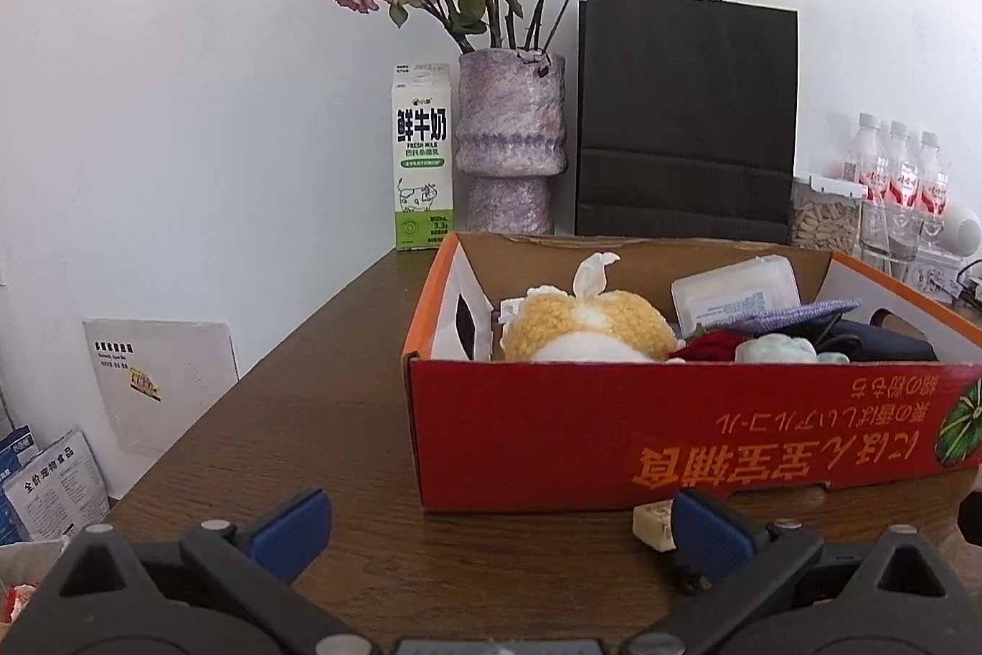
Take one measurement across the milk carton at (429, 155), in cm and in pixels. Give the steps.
Real size: about 6.8 cm
Edges: (393, 156), (451, 155)
Apparent size = sqrt((451 - 393)^2 + (156 - 155)^2) = 58 px
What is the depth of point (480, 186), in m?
0.60
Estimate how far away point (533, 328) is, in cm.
26.7
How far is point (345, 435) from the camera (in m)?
0.27
